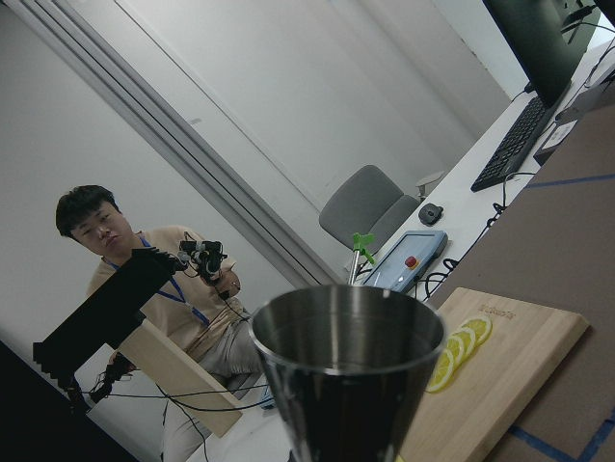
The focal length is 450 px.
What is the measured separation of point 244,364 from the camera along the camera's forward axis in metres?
1.603

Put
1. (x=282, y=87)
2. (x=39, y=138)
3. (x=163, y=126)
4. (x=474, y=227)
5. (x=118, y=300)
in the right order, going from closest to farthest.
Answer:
(x=163, y=126) < (x=474, y=227) < (x=118, y=300) < (x=39, y=138) < (x=282, y=87)

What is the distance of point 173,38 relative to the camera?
2583 millimetres

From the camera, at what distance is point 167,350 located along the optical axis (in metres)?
1.258

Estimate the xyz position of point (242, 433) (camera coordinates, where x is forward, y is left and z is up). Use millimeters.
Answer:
(1201, 175, -544)

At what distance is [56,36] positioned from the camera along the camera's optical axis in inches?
24.57

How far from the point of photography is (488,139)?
153.5 cm

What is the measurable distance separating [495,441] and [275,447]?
2.229 ft

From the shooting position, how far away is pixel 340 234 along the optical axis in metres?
2.130

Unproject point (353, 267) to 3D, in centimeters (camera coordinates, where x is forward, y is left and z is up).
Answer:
(130.3, -13.3, -10.7)

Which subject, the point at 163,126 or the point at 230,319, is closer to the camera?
the point at 163,126

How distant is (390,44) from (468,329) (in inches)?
92.05

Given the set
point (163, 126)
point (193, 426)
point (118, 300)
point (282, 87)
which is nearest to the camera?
point (163, 126)

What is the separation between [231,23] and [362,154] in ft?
3.647

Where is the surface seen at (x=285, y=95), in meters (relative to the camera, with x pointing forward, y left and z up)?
(2.735, 0.132, 0.822)

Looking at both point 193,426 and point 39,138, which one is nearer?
point 193,426

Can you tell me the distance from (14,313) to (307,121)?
1.929 metres

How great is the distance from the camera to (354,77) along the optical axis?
2850 mm

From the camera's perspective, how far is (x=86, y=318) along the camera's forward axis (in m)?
1.203

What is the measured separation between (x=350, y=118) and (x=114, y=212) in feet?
5.460

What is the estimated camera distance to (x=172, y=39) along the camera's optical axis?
2.581 metres

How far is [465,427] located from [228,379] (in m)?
1.357

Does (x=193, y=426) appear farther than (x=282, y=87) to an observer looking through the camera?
No
